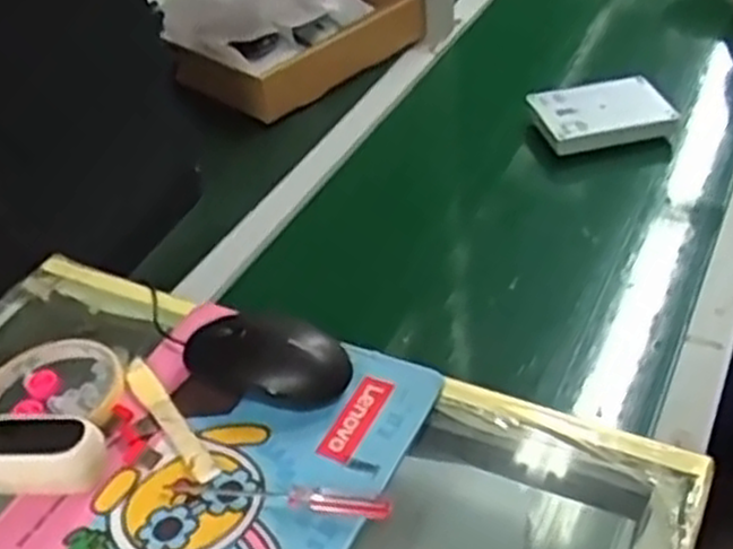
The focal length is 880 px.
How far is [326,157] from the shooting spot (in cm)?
125.4

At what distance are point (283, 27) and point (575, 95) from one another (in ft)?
1.213

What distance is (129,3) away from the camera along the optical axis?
76.9 cm

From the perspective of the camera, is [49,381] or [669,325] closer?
[49,381]

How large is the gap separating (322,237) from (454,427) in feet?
3.821

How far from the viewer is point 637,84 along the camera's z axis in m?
0.982

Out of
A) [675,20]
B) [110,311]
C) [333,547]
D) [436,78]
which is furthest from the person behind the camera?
[675,20]

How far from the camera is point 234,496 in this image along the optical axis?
1.663ft

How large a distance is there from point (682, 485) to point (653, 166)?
0.568 meters

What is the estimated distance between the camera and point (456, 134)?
1356 millimetres

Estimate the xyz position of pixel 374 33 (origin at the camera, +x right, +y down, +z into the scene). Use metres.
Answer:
(0.012, -0.294, 1.091)

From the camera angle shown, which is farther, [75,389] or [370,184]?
[370,184]

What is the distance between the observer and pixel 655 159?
977mm

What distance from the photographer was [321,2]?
3.672 ft

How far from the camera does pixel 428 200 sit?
151.0 centimetres

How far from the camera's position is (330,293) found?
1.766 metres

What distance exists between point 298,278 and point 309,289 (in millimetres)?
32

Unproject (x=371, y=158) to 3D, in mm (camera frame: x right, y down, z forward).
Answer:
(10, -195, 1498)

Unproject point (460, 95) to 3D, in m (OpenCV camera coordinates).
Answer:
(0.139, -0.261, 1.289)

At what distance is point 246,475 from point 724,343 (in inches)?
16.83

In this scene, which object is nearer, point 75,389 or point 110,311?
point 75,389

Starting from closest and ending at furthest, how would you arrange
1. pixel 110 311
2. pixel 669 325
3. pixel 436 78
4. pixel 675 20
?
1. pixel 110 311
2. pixel 669 325
3. pixel 436 78
4. pixel 675 20

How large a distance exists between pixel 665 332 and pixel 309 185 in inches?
25.72
